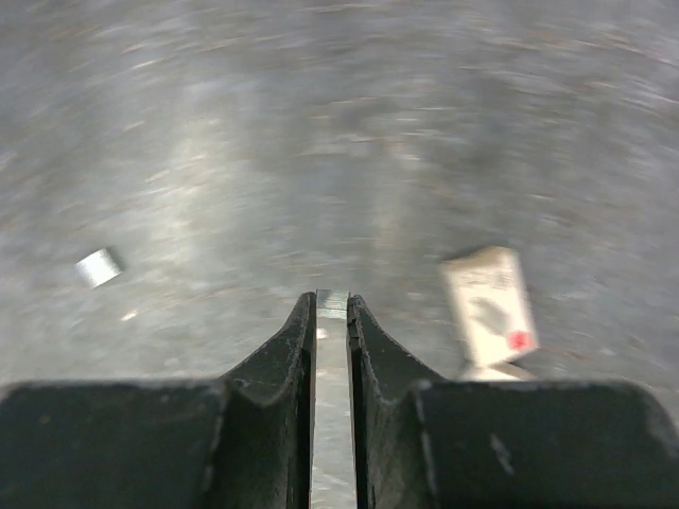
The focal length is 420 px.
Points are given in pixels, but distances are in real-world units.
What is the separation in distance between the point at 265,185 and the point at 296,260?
0.040 meters

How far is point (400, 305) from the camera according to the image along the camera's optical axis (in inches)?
8.57

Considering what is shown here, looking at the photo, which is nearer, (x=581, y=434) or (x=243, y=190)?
(x=581, y=434)

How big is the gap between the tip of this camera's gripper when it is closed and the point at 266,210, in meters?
0.077

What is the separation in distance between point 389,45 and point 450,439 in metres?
0.193

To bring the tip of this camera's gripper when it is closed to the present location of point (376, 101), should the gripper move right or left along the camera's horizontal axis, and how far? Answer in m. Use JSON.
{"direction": "right", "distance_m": 0.020}

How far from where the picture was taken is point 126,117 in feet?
0.641

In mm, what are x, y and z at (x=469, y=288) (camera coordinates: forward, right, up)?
(198, 63, -16)

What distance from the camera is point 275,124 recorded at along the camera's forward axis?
7.74 inches

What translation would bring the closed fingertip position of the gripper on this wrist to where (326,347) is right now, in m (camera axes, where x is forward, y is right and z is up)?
(0.073, -0.004, -0.031)

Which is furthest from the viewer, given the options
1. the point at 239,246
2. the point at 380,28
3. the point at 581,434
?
the point at 239,246

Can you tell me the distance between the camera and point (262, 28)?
0.614 ft

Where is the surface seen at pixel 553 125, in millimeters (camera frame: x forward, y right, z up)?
(198, 104, 63)

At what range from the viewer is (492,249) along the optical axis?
20.8 cm

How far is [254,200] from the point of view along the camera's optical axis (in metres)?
0.205

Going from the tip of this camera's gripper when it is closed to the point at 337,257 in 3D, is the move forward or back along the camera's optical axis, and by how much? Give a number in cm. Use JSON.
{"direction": "forward", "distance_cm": 6.2}

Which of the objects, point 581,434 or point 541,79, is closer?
point 581,434

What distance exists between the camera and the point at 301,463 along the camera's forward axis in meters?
0.079

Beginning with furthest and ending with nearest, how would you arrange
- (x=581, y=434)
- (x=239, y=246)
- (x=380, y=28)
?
(x=239, y=246)
(x=380, y=28)
(x=581, y=434)

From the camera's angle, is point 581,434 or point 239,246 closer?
point 581,434

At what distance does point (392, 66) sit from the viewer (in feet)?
0.628

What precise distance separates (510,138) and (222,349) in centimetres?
18.2

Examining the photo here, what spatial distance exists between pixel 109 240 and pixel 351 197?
124mm

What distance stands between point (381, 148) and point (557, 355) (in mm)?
147

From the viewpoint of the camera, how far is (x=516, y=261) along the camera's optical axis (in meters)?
0.213

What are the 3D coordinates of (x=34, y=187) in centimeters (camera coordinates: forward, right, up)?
(20.2, -14.9, 3.4)

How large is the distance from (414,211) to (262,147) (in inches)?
3.15
